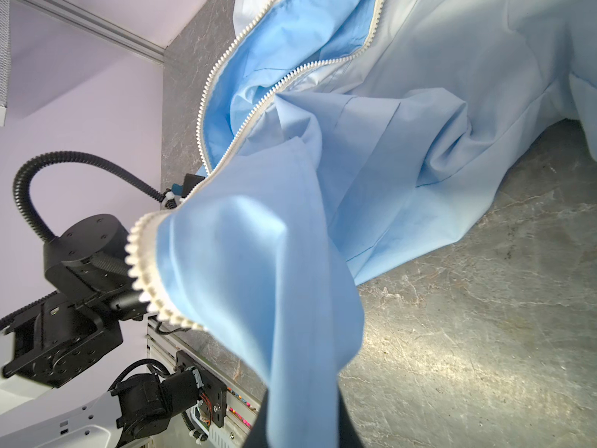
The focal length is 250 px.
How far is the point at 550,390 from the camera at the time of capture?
7.17 inches

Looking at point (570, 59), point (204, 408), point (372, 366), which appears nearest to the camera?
point (570, 59)

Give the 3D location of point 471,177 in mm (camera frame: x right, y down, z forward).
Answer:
(129, -32, 185)

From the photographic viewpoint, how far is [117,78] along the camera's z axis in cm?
66.3

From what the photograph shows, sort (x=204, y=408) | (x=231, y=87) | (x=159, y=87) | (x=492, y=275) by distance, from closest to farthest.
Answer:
(x=492, y=275)
(x=231, y=87)
(x=204, y=408)
(x=159, y=87)

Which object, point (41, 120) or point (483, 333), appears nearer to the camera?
point (483, 333)

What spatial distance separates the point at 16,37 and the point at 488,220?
0.92m

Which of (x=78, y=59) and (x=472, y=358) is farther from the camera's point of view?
(x=78, y=59)

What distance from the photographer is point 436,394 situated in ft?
0.76

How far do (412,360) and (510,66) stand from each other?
0.799ft

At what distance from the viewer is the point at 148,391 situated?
444mm

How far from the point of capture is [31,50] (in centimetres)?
55.4

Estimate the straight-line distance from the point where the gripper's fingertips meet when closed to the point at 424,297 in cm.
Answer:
18.6

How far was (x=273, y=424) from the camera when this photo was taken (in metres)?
0.06

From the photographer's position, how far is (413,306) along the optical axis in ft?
0.80

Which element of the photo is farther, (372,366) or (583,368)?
(372,366)

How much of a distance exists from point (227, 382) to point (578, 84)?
0.55 metres

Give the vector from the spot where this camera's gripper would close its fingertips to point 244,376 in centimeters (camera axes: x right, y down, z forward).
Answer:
(-8.9, 19.1, 33.2)

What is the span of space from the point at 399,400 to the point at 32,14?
96.9 centimetres

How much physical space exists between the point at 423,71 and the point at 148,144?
73.6 centimetres

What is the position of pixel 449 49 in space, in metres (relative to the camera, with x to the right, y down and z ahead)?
(0.122, -0.132, 0.197)

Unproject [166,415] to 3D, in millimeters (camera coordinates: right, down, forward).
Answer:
(-227, 308, 443)

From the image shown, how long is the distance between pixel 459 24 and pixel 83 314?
15.54 inches

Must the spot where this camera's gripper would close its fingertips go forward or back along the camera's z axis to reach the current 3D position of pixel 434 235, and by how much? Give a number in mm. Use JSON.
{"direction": "forward", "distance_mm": 116}

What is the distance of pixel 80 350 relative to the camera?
239 mm

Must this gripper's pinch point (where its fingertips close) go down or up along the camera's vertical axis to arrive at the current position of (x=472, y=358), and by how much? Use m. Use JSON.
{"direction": "down", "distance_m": 0.059}

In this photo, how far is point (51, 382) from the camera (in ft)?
0.79
